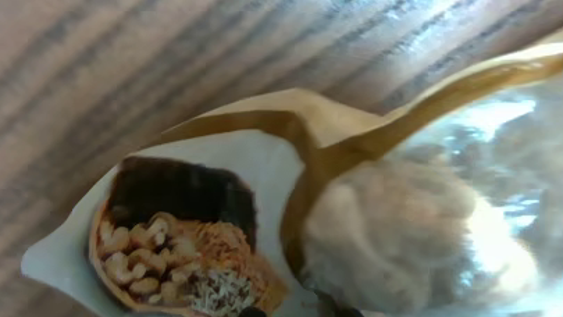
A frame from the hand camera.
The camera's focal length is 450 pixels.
Length of the straight line joining the bag at (406,228) and the spot at (15,113) (centimeters)?
Answer: About 8.3cm
Give the depth of the spot at (523,114) relative to the camera. I need it in centimeters.
Answer: About 8.2cm
What is the distance between the spot at (59,50) and the spot at (92,260), measured point to point (centimeters)?
Answer: About 4.3cm
Tell me the distance from the viewpoint to the bag at (406,228). I need it in centimeters.
Answer: About 8.0cm
What's the z-distance of the spot at (15,113) from the camera (centimeters)?
Answer: About 9.6cm
Is distance camera to the spot at (484,277) smaller than 5cm? Write 1 for yes and 0 for no.
Answer: 0
What's the distance to the spot at (92,260) from the camera position (centimeters)?
Answer: About 8.4cm
